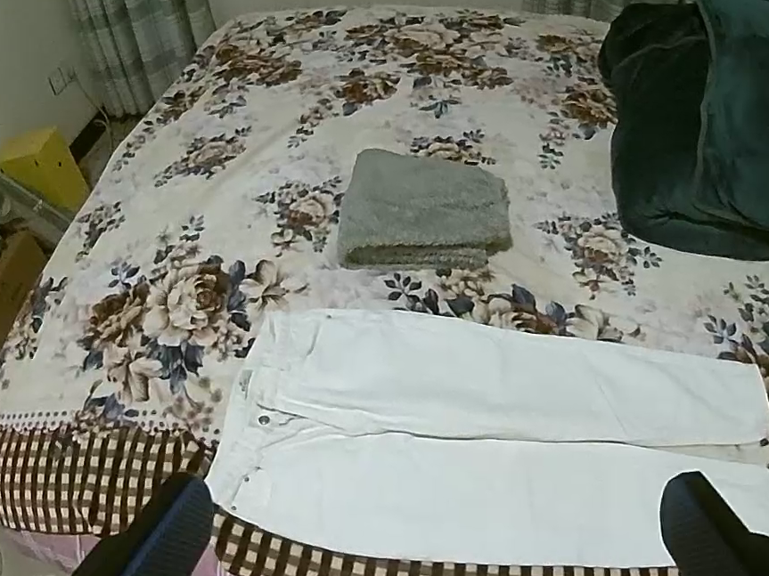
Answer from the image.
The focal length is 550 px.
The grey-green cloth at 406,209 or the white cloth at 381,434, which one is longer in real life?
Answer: white cloth
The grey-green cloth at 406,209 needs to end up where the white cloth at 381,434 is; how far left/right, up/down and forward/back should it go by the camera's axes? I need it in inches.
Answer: left 1.1, down 14.4, back 7.2
